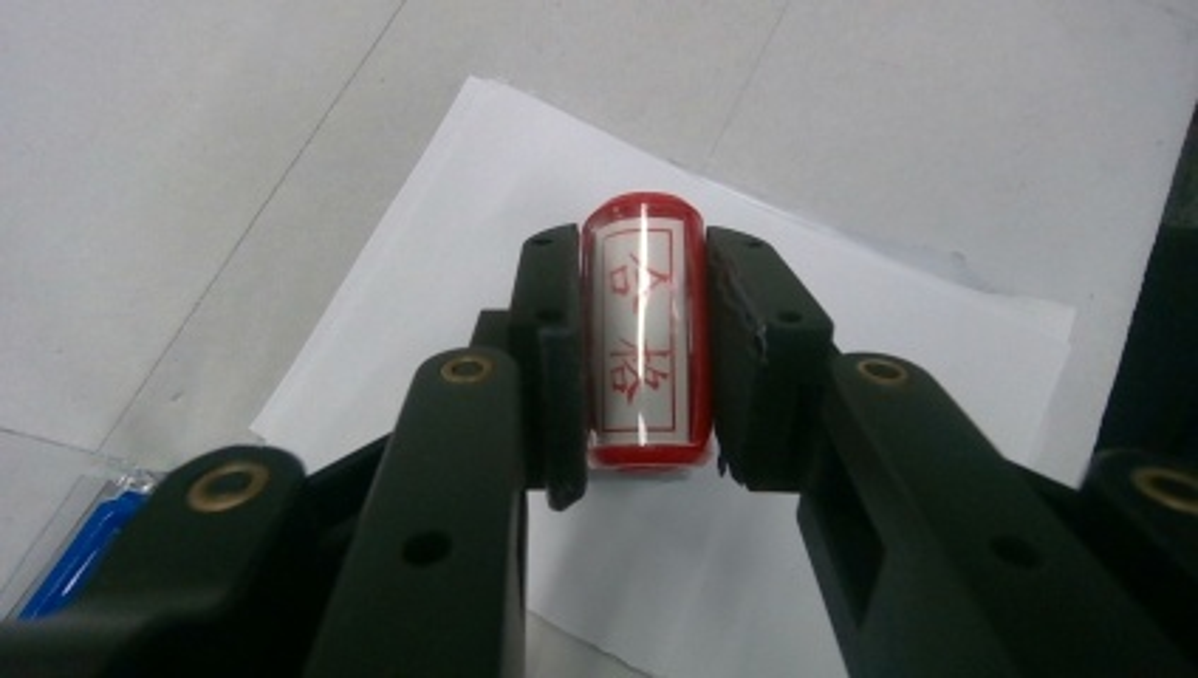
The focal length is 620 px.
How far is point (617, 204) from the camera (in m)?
0.111
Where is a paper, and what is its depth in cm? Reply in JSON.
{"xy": [671, 577], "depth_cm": 12.8}
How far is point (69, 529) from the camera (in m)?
0.131
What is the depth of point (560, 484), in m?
0.093
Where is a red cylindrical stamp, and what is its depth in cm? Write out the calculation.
Location: (642, 233)
Edges: (641, 193), (651, 467)
Size in pixels = sqrt((651 - 641)**2 + (467 - 193)**2) = 274 px
Real size ~ 4.8 cm
Depth = focal length * real size / size in pixels = 620 * 4.8 / 274 = 10.9 cm
